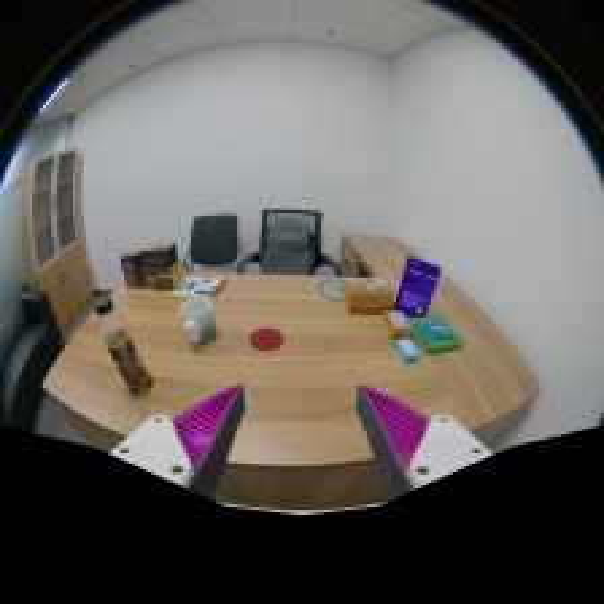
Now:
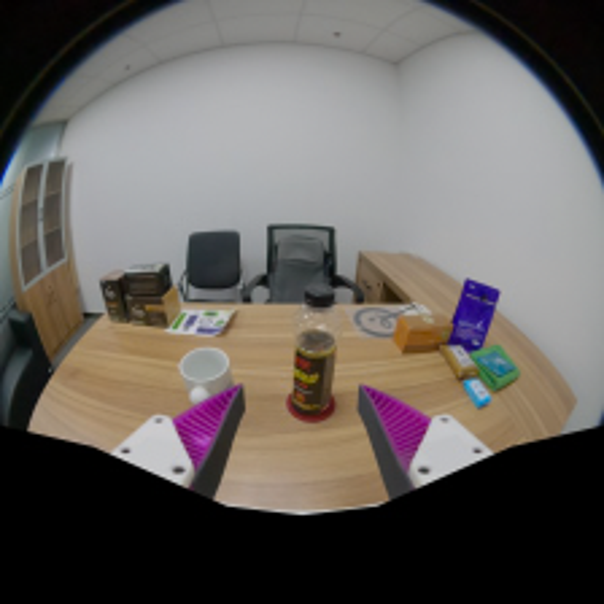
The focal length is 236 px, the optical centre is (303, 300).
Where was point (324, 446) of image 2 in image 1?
[269, 365]
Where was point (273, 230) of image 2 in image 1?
[267, 214]
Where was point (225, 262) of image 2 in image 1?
[224, 242]
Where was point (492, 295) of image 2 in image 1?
[433, 271]
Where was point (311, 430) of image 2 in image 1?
[263, 355]
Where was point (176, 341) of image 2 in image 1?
[179, 299]
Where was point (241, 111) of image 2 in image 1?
[240, 107]
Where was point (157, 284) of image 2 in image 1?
[167, 258]
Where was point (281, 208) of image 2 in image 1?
[276, 194]
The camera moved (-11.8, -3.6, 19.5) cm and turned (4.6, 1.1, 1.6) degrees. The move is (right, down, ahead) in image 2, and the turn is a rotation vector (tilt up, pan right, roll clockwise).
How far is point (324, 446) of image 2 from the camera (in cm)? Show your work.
In image 1: (269, 365)
Lens distortion: too large to triangulate
Depth by eye ≈ 32.5 cm
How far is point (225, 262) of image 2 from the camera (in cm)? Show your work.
In image 1: (224, 242)
Lens distortion: small
Corrected for the turn = (224, 242) rotated by (-4.6, -1.1, -1.6) degrees = (219, 264)
Shift in x = 219 − 225 = -6 px, too small to triangulate
Depth by eye ≈ 148.1 cm
